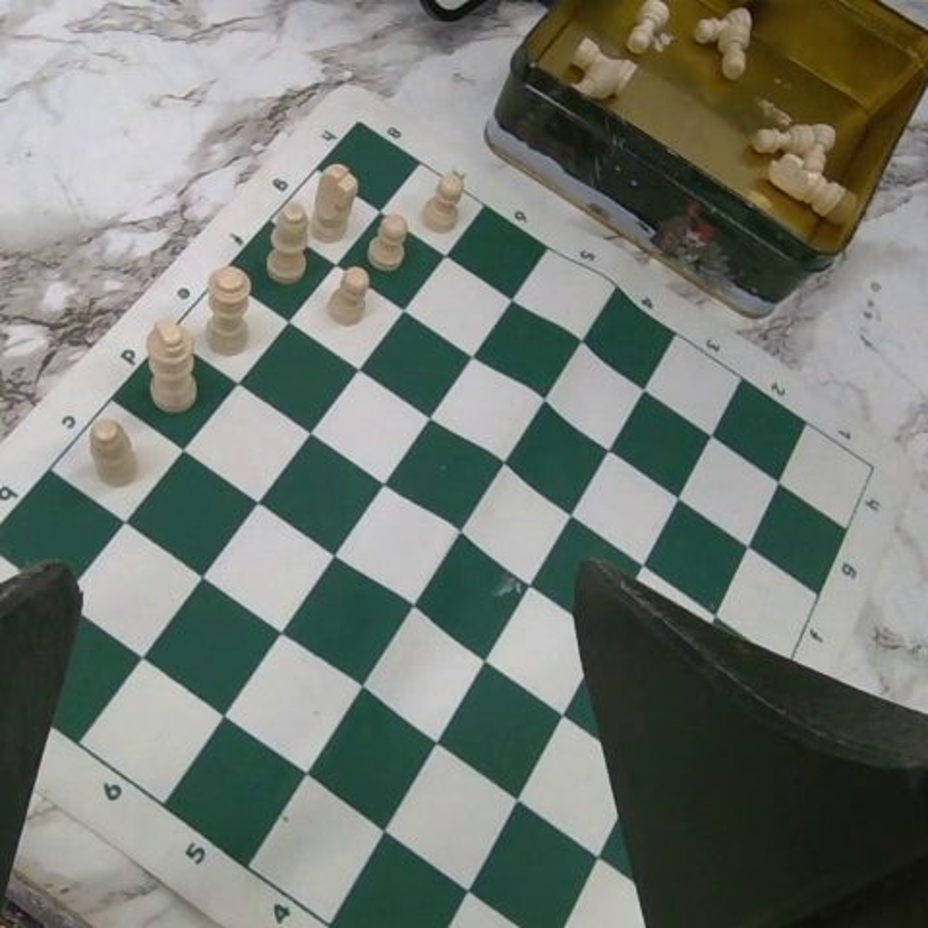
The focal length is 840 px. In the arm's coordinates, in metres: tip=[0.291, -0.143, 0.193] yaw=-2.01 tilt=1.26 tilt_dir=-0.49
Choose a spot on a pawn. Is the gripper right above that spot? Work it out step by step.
Pawn: pixel (107, 435)
Spot straight below the gripper: (262, 701)
Error right in the image ≈ -0.061 m
Error up in the image ≈ 0.084 m
Image right, in the arm's axes = (cos(yaw), sin(yaw)) = (cos(-2.01), sin(-2.01)) = (-0.425, -0.905)
Image up, in the arm's axes = (-sin(yaw), cos(yaw)) = (0.905, -0.425)
Move = error right * image right + error up * image up = -0.061 * (-0.425, -0.905) + 0.084 * (0.905, -0.425) = (0.102, 0.020) m
New position = tip + move = (0.291, -0.143) + (0.102, 0.020) = (0.393, -0.123) m
Distance to move = sqrt(0.102^2 + 0.020^2) = 0.104 m
Lined up (within 0.02 m)? 0.104 >= 0.02, so no
